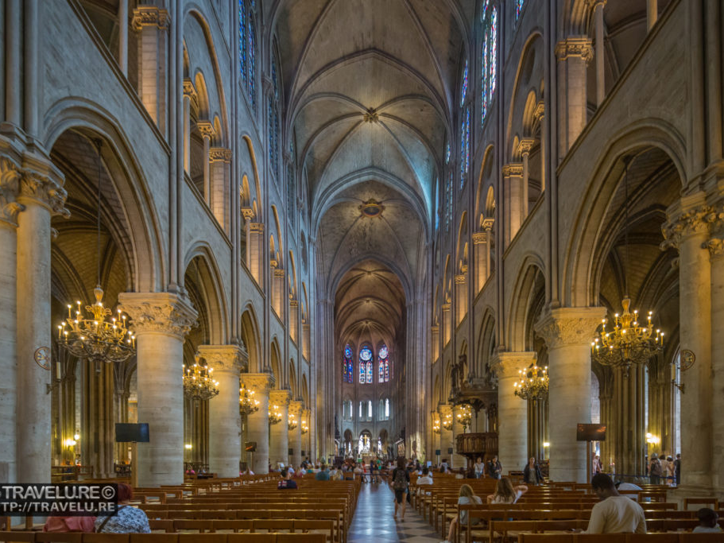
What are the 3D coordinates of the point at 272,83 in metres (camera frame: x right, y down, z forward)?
(-3.94, -8.23, 31.64)

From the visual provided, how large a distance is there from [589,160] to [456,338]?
20.9 m

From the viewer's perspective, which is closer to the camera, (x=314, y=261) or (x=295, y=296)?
(x=295, y=296)

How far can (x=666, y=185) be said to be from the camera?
1873 cm

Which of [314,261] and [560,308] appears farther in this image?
[314,261]

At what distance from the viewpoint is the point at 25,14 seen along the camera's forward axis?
357 inches

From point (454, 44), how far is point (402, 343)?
43.1 metres

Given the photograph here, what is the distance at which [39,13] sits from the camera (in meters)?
9.51

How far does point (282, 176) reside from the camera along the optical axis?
35.3 metres

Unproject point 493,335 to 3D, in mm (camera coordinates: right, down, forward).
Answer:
(5112, 2464, 27989)

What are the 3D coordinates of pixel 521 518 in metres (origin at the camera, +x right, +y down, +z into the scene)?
(2.05, 3.17, 9.27)

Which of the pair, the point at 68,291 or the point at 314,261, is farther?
the point at 314,261

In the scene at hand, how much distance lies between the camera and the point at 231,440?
70.2 ft

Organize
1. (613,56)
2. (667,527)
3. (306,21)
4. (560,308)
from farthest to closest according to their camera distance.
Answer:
(306,21) > (613,56) > (560,308) > (667,527)

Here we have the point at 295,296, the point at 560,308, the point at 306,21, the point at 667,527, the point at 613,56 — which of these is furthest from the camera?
the point at 295,296

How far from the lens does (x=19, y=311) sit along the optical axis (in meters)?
8.66

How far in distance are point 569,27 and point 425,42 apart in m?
18.1

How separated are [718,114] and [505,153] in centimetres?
1385

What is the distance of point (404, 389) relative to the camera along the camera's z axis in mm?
68704

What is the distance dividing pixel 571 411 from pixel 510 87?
10702 mm

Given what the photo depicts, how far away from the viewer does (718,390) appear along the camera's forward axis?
9.23 meters

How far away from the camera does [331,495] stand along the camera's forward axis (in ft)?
43.5

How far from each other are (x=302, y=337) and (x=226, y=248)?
82.6 feet
